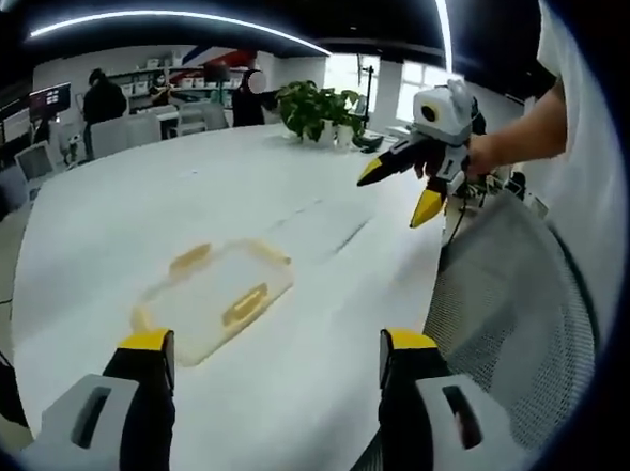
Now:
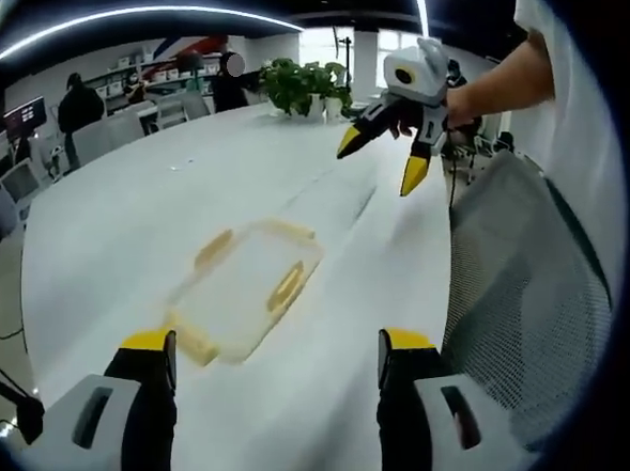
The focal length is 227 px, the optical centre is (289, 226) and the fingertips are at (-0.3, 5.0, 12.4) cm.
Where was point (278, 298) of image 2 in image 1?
[235, 315]
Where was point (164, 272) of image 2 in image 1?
[143, 273]
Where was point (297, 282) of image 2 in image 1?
[259, 303]
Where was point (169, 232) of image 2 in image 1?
[158, 236]
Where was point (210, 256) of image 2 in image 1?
[186, 265]
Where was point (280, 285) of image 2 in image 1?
[238, 303]
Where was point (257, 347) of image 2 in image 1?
[208, 356]
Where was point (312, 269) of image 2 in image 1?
[280, 293]
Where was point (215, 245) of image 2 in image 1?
[192, 255]
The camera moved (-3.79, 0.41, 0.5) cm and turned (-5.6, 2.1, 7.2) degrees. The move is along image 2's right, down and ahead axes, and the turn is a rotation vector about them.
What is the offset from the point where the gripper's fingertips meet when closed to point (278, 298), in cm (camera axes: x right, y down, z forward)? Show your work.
Same point in image 1: (235, 315)
Lens distortion: too large to triangulate
Depth by eye ≈ 19.7 cm
Right of the camera ≈ -1.0 cm
Down from the camera ≈ 6.4 cm
Offset = (right, down, depth) - fingertips = (-1.0, 6.4, 19.7) - (-0.3, 5.0, 12.4) = (-0.7, 1.4, 7.3) cm
If I closed now, would that point be between the fingertips? no
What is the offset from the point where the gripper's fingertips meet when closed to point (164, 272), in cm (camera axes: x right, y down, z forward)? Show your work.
Same point in image 1: (143, 273)
Lens distortion: too large to triangulate
Depth by eye ≈ 24.4 cm
Right of the camera ≈ -15.3 cm
Down from the camera ≈ 5.6 cm
Offset = (right, down, depth) - fingertips = (-15.3, 5.6, 24.4) - (-0.3, 5.0, 12.4) = (-15.0, 0.6, 12.0) cm
If I closed now, would that point be between the fingertips? no
